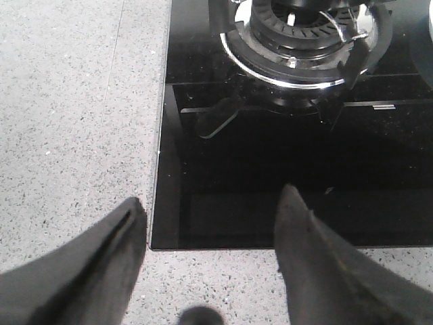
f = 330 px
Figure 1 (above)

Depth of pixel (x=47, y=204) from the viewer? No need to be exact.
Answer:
0.29 m.
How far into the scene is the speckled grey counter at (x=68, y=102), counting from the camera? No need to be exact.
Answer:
0.34 m.
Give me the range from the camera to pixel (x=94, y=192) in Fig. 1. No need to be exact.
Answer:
0.29 m.
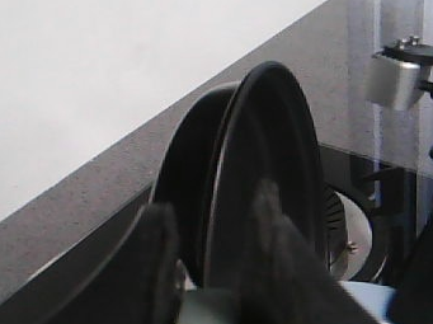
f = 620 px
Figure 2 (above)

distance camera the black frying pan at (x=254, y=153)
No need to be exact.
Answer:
0.30 m.
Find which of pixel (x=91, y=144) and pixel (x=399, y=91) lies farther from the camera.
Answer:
Pixel (x=91, y=144).
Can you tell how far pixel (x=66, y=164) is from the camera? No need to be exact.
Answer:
0.68 m.
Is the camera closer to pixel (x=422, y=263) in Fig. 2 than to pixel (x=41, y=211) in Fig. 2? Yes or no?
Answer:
Yes.
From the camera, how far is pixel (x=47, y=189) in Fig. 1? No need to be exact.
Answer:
0.29 m.
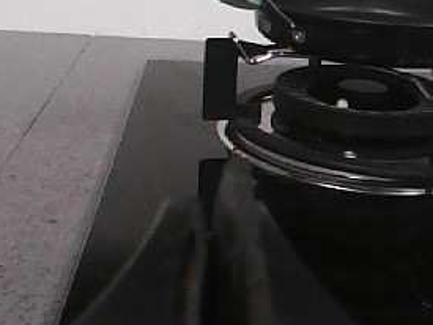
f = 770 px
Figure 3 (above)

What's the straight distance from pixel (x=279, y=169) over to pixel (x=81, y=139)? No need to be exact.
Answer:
0.13 m.
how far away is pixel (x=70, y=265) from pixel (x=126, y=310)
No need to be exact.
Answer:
0.26 m.
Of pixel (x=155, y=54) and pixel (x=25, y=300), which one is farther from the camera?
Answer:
Pixel (x=155, y=54).
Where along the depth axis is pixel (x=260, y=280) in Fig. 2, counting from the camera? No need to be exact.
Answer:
0.10 m.
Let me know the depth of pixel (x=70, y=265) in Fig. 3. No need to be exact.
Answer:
0.34 m.
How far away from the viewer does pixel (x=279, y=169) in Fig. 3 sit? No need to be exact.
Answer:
0.42 m.
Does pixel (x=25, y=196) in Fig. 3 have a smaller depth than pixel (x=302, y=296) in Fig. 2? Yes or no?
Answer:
No.
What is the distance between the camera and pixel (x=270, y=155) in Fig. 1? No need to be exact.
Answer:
0.30 m.
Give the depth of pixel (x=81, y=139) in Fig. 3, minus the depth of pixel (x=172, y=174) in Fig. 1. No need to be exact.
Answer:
0.18 m.
